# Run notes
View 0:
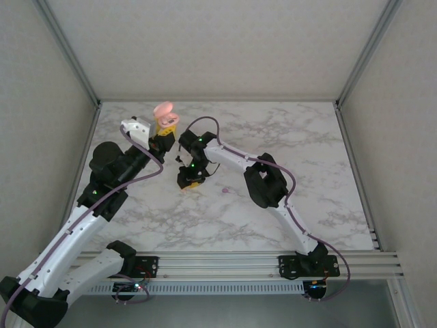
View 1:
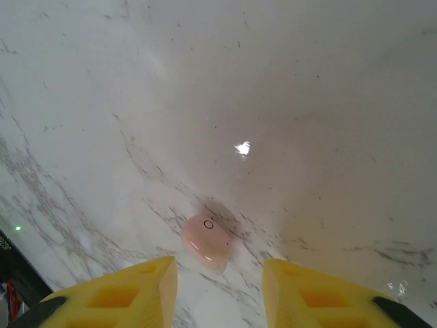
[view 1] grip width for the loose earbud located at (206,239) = 1.5 cm.
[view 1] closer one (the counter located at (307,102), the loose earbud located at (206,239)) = The counter.
